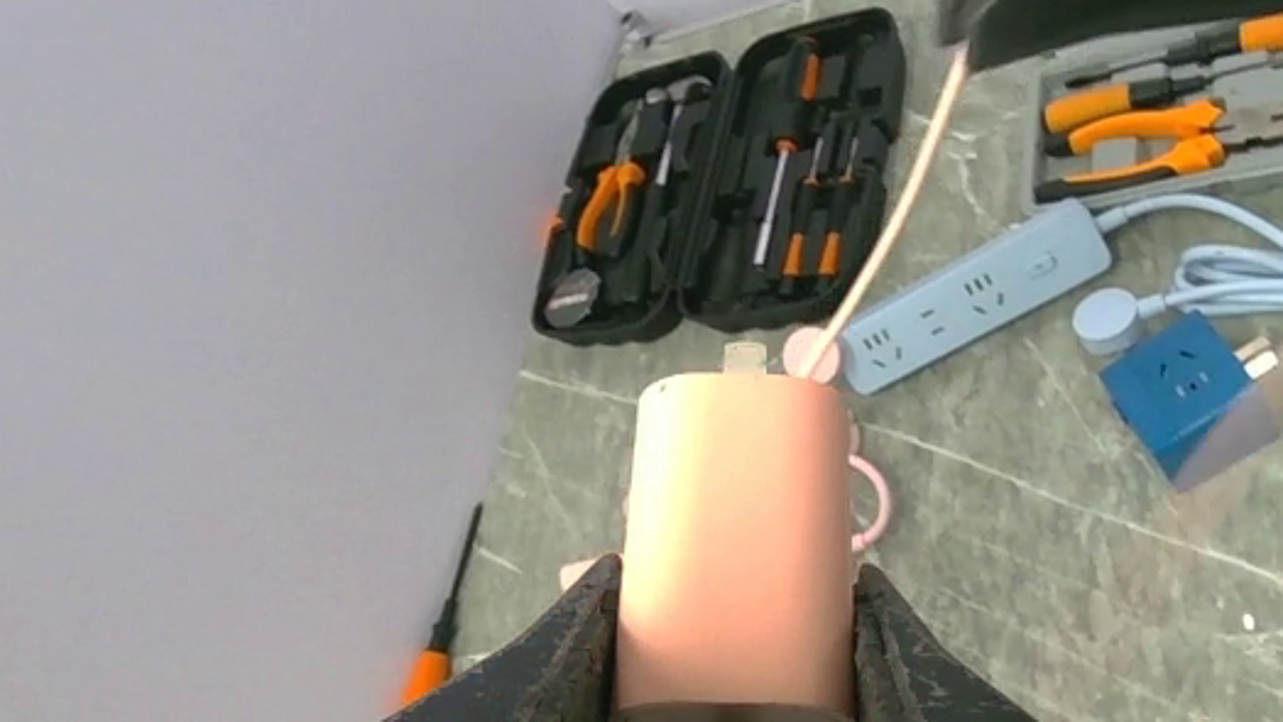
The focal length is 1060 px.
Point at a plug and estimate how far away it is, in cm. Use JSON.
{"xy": [1181, 380], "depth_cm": 51.8}
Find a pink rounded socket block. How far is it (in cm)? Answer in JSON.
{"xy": [733, 617], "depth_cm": 11.3}
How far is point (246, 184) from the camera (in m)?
0.69
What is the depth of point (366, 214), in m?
0.76
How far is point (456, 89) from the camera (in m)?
0.84
